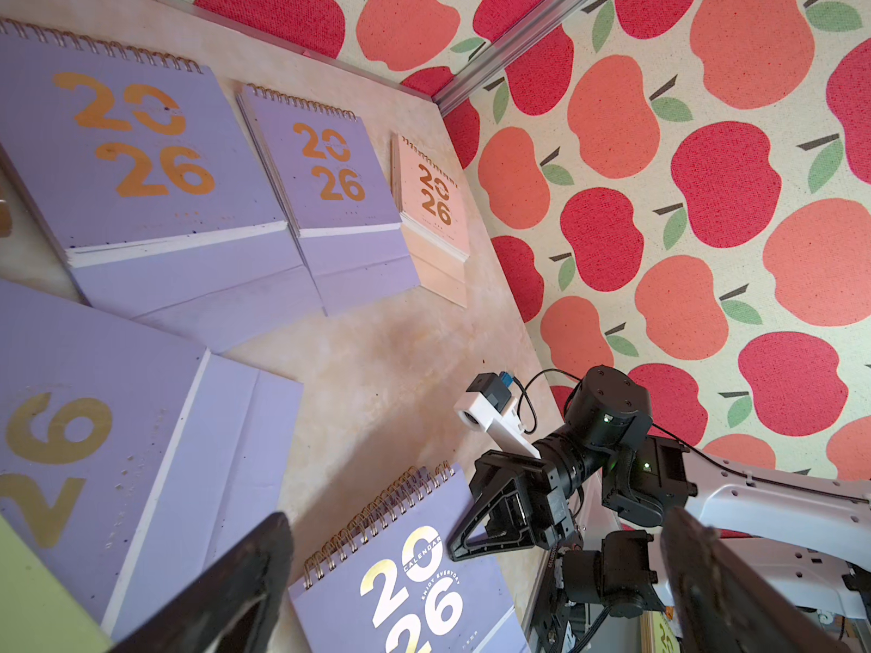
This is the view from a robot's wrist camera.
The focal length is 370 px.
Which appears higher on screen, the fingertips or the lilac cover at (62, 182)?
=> In the image, the lilac cover at (62, 182) appears higher than the fingertips.
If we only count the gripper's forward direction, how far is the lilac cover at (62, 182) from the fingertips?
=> Roughly 16.1 cm ahead of the tips.
